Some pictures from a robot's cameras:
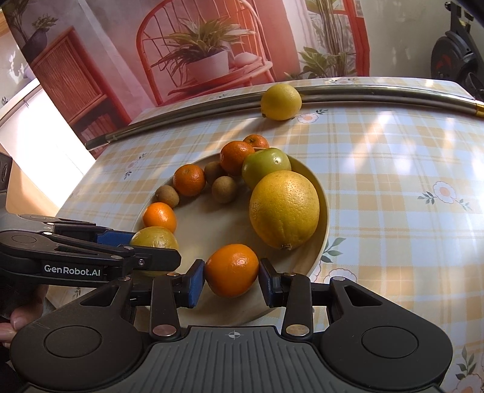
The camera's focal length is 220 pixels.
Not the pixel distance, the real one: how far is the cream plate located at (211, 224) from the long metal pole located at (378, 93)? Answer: 31.3 cm
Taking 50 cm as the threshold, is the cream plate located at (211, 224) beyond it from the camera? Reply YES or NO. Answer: NO
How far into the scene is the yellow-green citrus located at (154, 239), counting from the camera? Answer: 18.3 cm
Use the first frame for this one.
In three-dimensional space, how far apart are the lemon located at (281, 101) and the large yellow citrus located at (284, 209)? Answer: 20.1 cm
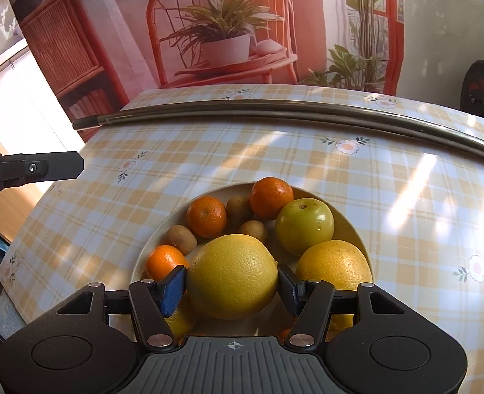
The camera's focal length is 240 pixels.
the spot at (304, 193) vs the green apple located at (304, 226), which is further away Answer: the spot at (304, 193)
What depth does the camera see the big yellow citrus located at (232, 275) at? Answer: 10.8 cm
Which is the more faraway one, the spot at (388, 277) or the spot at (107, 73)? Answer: the spot at (107, 73)
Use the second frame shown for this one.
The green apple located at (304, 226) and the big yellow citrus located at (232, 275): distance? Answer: 8.3 cm
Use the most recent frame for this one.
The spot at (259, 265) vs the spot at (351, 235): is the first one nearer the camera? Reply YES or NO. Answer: YES
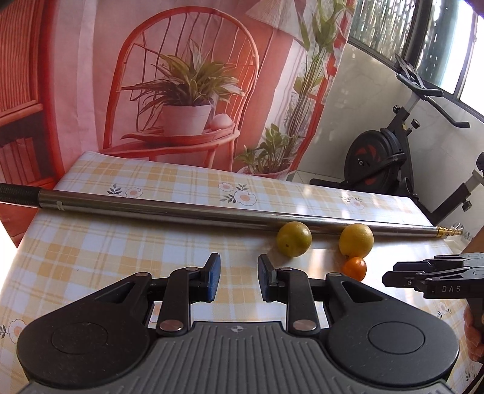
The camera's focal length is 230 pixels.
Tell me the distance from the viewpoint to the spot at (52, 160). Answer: 34.2 cm
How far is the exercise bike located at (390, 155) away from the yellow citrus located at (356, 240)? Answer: 105.6 cm
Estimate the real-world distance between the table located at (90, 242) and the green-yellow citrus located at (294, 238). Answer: 25.1 cm
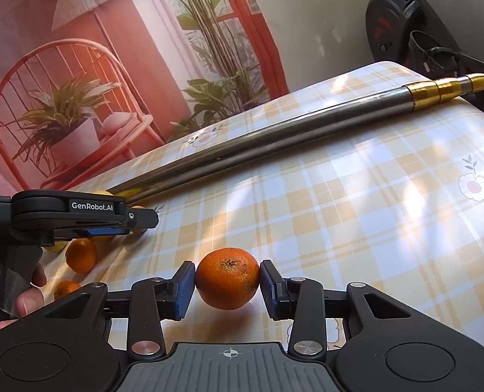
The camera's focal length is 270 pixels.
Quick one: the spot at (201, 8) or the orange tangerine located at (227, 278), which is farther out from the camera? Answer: the spot at (201, 8)
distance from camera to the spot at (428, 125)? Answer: 22.5 cm
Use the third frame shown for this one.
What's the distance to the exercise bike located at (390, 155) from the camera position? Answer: 102.6 cm
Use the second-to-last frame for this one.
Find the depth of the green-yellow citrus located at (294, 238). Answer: 27.2 cm
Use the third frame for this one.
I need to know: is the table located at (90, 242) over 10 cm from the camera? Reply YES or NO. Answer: YES
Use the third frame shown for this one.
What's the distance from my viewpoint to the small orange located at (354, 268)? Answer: 26.8 cm
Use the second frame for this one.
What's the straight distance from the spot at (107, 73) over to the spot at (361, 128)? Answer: 63.2 cm
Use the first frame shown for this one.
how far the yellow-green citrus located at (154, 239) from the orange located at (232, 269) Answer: 8.9 cm
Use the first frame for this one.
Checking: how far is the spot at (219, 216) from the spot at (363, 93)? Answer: 28.6 cm
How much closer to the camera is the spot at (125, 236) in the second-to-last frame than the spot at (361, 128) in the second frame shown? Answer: 4.8 cm
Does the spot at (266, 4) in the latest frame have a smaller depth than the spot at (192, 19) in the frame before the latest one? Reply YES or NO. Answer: NO
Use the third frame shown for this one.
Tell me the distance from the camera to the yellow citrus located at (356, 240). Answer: 28.8 cm
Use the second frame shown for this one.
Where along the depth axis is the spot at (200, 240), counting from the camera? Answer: 21.9 cm
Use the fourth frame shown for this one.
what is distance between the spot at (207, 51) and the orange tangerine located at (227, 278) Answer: 77.3 cm
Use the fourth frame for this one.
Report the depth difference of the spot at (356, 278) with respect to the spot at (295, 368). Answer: 10.7 cm
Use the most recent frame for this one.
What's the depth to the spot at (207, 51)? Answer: 73.3 cm
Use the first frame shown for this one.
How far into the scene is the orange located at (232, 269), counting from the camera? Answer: 12.5 cm
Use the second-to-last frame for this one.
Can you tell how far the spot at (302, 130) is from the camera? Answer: 91.6 cm
